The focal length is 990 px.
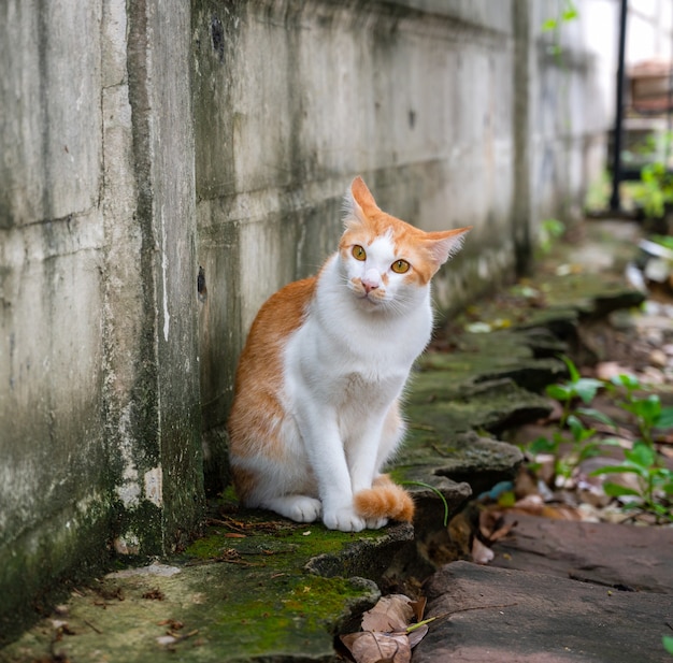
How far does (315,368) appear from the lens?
3.11 metres

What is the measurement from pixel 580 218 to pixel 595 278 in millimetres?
3825

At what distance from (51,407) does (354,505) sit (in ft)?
3.47

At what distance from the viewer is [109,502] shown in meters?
2.78

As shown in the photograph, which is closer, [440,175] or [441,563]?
[441,563]

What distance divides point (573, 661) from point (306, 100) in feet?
8.36

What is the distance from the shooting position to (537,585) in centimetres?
322

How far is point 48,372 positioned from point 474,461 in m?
1.97

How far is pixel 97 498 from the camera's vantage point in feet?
8.93

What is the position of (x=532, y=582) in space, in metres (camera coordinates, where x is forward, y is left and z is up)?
(3.25, -0.64, -0.82)

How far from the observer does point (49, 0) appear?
2.40 meters

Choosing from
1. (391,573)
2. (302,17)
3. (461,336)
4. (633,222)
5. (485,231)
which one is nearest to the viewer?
(391,573)

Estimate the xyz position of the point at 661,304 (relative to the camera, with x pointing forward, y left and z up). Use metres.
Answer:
(9.52, -3.12, 0.26)

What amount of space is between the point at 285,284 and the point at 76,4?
1.76 metres

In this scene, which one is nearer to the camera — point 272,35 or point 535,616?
point 535,616

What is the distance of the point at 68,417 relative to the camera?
2.56m

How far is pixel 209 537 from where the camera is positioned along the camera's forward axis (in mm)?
3039

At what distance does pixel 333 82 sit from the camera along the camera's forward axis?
450cm

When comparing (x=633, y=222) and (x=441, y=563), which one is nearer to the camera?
(x=441, y=563)

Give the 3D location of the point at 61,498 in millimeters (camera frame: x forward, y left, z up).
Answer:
(2539, 703, -426)

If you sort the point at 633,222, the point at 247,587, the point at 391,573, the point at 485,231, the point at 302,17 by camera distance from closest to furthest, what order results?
the point at 247,587, the point at 391,573, the point at 302,17, the point at 485,231, the point at 633,222

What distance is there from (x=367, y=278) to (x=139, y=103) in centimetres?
83

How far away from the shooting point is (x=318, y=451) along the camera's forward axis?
123 inches
